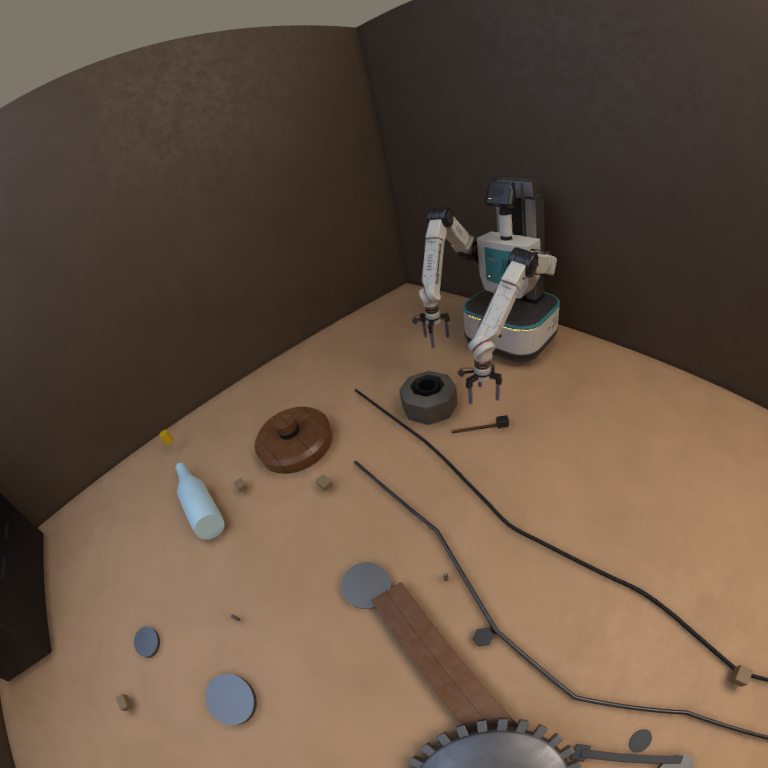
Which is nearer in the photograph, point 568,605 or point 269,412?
point 568,605

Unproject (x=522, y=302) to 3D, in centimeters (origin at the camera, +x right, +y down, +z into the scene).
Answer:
(80.3, -47.2, 186.9)

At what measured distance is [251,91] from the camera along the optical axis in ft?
4.874

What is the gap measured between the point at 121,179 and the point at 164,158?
0.882 ft

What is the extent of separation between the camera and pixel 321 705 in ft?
2.409

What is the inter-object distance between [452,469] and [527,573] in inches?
21.04

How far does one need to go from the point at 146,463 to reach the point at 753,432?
3.444 m

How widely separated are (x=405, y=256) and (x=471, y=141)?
121.1 centimetres

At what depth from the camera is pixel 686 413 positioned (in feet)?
4.231

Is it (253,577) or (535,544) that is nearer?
(535,544)

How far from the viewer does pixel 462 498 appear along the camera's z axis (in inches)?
50.36

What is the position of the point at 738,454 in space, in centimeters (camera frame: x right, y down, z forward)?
(168.5, 33.5, 101.0)

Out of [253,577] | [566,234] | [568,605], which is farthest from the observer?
[566,234]

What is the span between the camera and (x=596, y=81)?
1.012 m

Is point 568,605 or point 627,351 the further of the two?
point 627,351

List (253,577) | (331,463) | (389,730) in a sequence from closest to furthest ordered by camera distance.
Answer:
(389,730), (253,577), (331,463)

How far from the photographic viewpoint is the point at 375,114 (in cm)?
210.5

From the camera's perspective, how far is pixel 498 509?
3.955ft

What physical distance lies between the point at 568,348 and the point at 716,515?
1274 millimetres

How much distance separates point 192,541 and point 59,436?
1186 millimetres

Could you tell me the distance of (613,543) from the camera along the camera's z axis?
965 millimetres

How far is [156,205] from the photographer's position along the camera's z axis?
1460 millimetres

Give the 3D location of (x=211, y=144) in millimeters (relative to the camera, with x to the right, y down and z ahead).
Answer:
(-1001, -1390, 1508)
